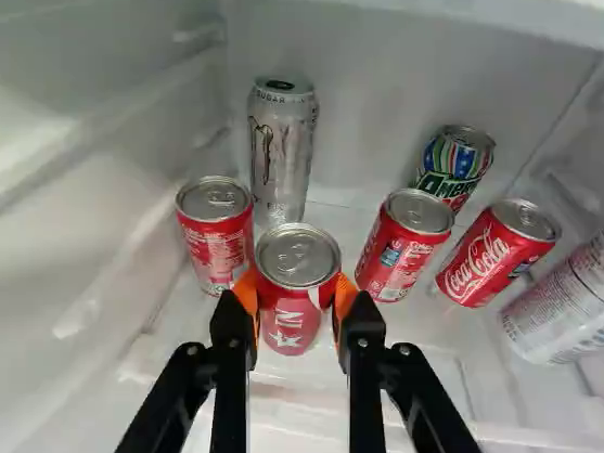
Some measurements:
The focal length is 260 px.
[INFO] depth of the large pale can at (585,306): 7.0 in
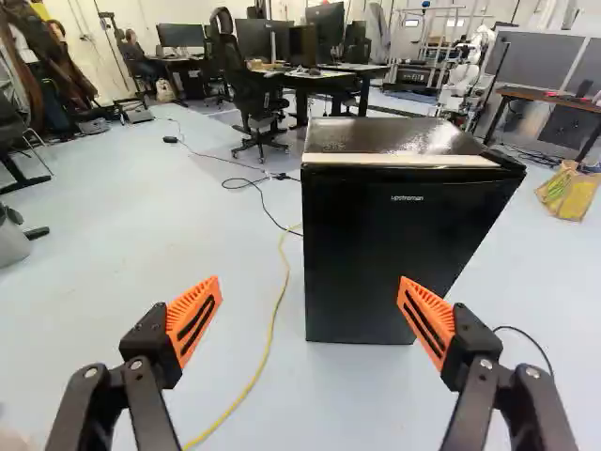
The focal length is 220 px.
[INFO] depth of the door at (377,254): 23.8 in
